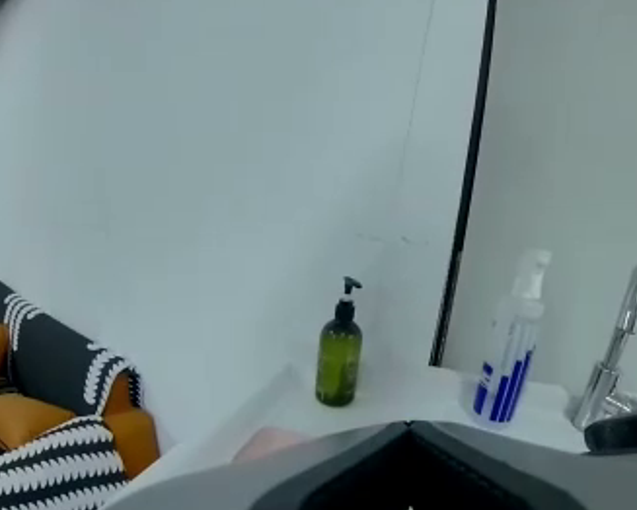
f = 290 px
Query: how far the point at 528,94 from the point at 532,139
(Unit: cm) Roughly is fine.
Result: 11cm
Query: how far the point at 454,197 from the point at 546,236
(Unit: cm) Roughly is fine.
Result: 27cm
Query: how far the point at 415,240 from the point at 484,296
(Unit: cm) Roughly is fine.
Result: 24cm
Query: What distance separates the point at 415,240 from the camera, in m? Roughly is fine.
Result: The point at 415,240 sits about 0.43m away.
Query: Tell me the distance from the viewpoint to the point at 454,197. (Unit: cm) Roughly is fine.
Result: The depth is 40cm.
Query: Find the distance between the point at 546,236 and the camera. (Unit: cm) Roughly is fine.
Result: Somewhere near 48cm.
